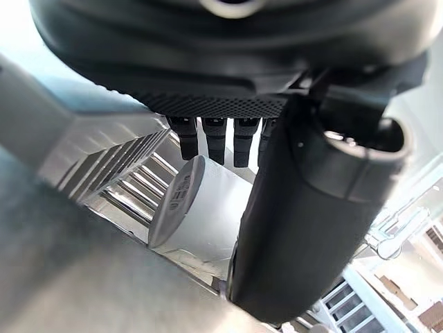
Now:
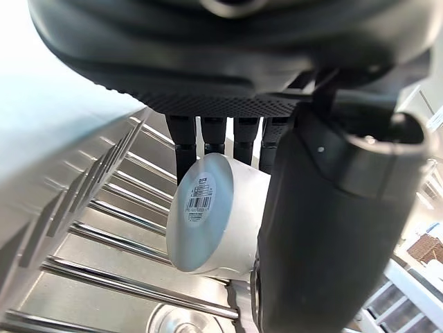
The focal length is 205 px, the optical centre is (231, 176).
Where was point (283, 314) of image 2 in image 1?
on the gripper
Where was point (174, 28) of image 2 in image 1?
on the gripper
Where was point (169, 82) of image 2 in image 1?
on the gripper
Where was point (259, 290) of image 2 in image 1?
on the gripper
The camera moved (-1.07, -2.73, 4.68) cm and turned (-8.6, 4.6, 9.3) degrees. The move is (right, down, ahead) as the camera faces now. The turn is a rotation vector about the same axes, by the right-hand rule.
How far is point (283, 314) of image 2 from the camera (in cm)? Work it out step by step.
In image 1: it moves with the camera, so can't triangulate
Estimated depth: about 6.4 cm
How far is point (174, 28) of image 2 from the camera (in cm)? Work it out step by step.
In image 1: it moves with the camera, so can't triangulate
Estimated depth: about 4.1 cm
